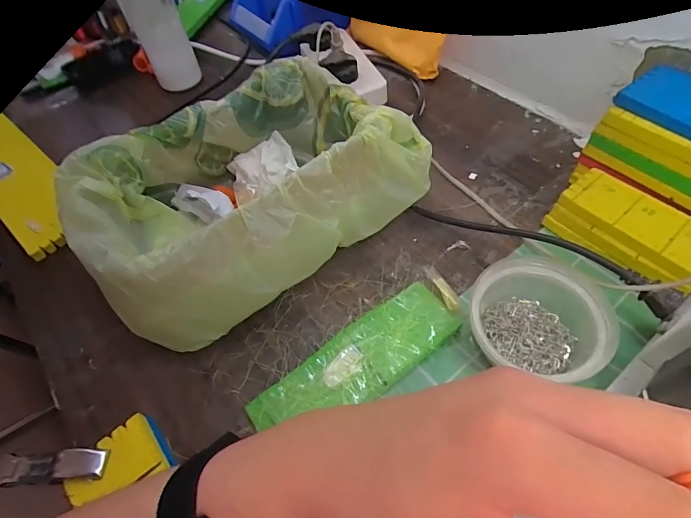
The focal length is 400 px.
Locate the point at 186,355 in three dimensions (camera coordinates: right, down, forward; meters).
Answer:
(-0.134, 0.081, 0.341)

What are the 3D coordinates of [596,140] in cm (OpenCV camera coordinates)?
(24.3, -11.5, 39.2)

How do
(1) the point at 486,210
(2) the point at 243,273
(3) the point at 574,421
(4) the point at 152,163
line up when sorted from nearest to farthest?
(3) the point at 574,421 < (2) the point at 243,273 < (4) the point at 152,163 < (1) the point at 486,210

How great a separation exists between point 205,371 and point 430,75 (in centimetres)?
46.0

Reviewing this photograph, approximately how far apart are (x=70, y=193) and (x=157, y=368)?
0.155 m

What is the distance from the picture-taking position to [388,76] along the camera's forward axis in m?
0.559

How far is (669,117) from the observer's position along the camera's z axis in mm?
340

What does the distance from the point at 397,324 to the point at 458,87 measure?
14.53 inches

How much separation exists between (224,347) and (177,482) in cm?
15.9

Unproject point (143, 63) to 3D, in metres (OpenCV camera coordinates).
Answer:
(-0.287, -0.278, 0.574)

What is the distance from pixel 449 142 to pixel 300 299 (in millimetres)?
262

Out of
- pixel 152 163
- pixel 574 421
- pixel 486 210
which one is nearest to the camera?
pixel 574 421

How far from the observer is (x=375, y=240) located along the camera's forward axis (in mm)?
404

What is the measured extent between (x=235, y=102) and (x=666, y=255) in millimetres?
393

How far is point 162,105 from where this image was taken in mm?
532

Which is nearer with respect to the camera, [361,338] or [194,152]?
[361,338]

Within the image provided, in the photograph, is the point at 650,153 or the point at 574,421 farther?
the point at 650,153

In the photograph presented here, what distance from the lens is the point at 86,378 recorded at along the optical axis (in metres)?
0.360

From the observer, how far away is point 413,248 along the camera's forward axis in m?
0.397

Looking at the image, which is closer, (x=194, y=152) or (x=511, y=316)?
(x=511, y=316)

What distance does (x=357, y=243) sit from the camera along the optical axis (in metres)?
0.399

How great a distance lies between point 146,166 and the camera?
348mm

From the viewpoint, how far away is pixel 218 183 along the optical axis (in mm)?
418
